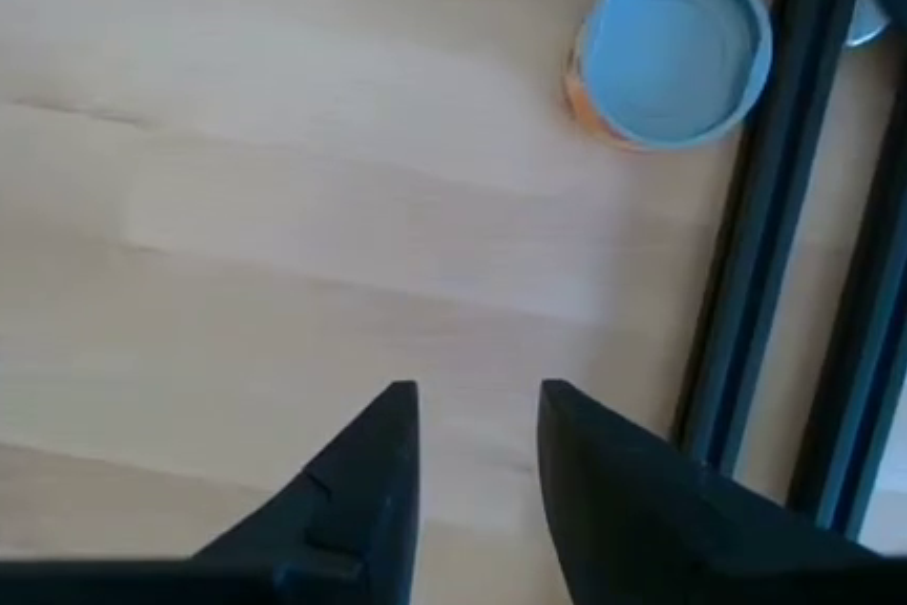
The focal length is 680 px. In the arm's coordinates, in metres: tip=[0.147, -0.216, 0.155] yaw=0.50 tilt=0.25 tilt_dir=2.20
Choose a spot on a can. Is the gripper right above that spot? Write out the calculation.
Can: pixel (670, 51)
Spot straight below the gripper: (448, 300)
Error right in the image ≈ 0.074 m
Error up in the image ≈ 0.090 m
Image right, in the arm's axes = (cos(yaw), sin(yaw)) = (cos(0.50), sin(0.50)) = (0.878, 0.479)
Image up, in the arm's axes = (-sin(yaw), cos(yaw)) = (-0.479, 0.878)
Move = error right × image right + error up × image up = 0.074 × (0.878, 0.479) + 0.090 × (-0.479, 0.878) = (0.022, 0.114) m
New position = tip + move = (0.147, -0.216) + (0.022, 0.114) = (0.169, -0.102) m
Distance to move = √(0.022² + 0.114²) = 0.116 m
Lined up (within 0.02 m)? 0.116 ≥ 0.02, so no
